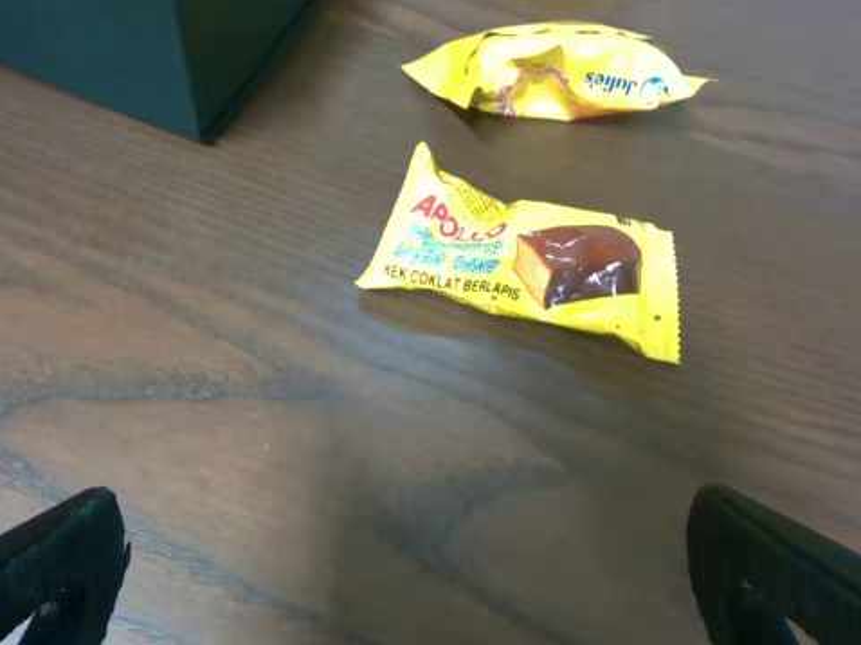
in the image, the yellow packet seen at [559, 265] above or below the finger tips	Above
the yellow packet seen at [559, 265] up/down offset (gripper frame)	Up by 0.6 centimetres
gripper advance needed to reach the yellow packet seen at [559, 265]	11.3 centimetres
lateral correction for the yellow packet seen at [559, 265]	Right
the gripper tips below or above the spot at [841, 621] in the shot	Above
